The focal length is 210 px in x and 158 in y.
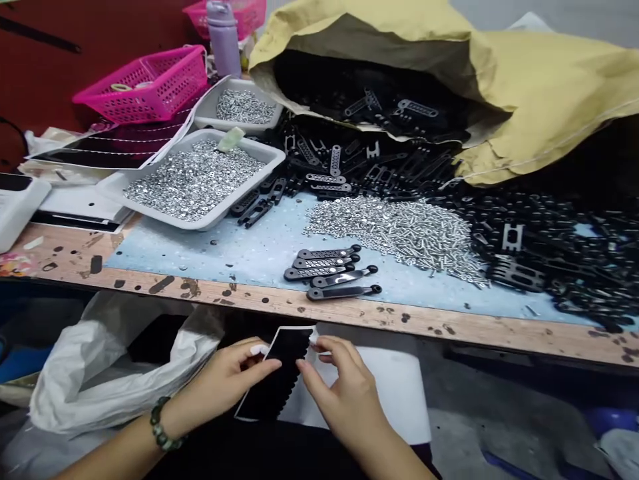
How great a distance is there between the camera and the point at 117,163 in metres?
0.387

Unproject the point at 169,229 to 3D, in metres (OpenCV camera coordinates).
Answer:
(-0.235, -0.022, 0.300)

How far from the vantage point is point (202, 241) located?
11.81 inches

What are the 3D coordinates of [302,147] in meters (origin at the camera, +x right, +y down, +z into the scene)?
(-0.032, -0.222, 0.381)

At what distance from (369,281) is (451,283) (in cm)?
12.7

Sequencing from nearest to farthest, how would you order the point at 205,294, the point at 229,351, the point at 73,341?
1. the point at 229,351
2. the point at 205,294
3. the point at 73,341

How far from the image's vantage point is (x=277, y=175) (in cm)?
37.9

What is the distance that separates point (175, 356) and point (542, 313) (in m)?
0.568

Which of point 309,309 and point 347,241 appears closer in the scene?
point 309,309

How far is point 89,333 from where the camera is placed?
0.322 meters

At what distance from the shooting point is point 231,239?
31.2 centimetres

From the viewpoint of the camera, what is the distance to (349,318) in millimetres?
281

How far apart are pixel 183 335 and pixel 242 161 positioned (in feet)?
1.434

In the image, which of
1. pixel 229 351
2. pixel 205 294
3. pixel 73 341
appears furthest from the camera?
pixel 73 341

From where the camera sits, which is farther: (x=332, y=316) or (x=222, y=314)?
(x=222, y=314)

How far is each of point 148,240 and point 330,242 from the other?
27.8 centimetres

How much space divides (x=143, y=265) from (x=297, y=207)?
26.2 centimetres

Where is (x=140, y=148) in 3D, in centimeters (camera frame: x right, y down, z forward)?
(-37.7, -25.6, 39.7)

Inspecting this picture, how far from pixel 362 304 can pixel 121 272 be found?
1.088ft

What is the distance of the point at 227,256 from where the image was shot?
0.293 metres

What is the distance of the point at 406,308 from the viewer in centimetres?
30.5

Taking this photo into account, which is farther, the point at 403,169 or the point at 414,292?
the point at 403,169

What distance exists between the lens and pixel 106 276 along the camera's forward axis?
0.244m
